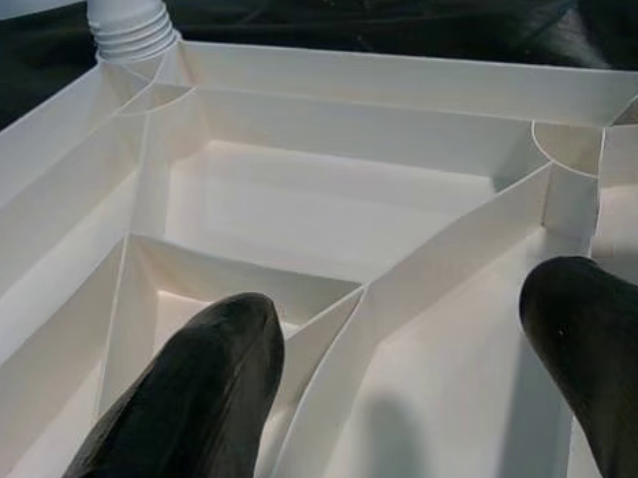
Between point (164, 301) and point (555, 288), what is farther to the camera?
point (164, 301)

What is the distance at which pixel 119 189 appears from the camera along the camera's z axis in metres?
0.281

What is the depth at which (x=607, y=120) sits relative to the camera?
0.238 meters

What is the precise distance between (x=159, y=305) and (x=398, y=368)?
3.74 inches

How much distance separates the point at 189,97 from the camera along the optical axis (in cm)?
29.6

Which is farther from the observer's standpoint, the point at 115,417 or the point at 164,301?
the point at 164,301

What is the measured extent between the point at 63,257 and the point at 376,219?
13.5 centimetres

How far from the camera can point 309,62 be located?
0.948 feet

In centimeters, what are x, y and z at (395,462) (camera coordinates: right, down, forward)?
(2.2, 6.4, 15.9)

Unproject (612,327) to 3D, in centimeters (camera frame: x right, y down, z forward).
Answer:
(4.1, 1.2, 7.6)

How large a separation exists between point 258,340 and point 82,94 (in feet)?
0.829

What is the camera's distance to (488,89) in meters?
0.252

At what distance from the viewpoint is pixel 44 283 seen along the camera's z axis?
236 mm

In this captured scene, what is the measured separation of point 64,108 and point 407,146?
170 millimetres

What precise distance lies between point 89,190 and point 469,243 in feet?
0.585

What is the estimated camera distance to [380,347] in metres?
0.188

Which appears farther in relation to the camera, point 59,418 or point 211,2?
point 211,2

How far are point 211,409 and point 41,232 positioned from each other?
21.1 cm

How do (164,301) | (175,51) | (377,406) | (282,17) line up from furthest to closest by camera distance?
(282,17)
(175,51)
(164,301)
(377,406)

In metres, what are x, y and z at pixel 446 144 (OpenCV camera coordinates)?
(0.058, -0.043, 0.249)

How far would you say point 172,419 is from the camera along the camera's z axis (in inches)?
2.60

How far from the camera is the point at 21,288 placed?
235 millimetres

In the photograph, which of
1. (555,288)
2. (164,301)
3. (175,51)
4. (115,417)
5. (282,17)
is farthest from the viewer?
(282,17)
